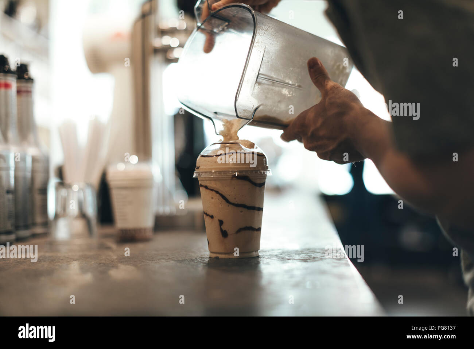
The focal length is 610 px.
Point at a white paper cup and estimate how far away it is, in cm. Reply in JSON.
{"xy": [132, 200], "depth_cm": 99.3}
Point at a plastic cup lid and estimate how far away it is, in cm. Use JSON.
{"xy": [232, 160], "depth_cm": 78.1}
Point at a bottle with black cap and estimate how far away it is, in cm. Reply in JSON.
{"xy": [32, 150], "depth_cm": 102.4}
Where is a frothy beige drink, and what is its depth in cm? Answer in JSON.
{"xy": [232, 196], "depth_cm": 78.3}
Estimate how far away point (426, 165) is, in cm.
63.6
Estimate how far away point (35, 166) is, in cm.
101.3
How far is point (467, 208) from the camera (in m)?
0.65
